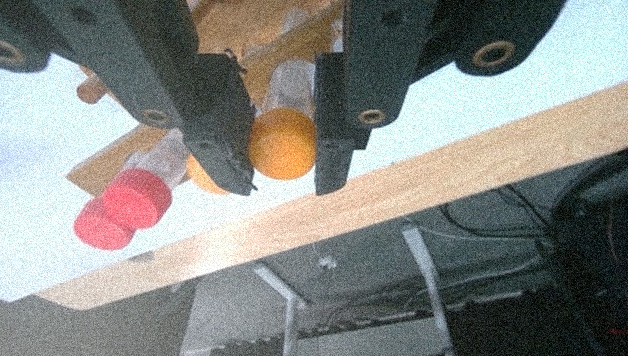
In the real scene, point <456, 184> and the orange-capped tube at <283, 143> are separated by 270 millimeters, point to point.
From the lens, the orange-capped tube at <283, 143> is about 88 millimeters away.
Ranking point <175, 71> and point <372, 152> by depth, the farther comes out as point <372, 152>.
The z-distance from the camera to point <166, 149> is 129 millimeters.
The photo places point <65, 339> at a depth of 1017 millimeters.
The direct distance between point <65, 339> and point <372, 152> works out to 1252 millimeters.
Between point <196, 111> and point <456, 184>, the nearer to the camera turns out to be point <196, 111>.
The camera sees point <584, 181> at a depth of 1116 millimeters.
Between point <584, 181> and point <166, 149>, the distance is 1408 millimeters.
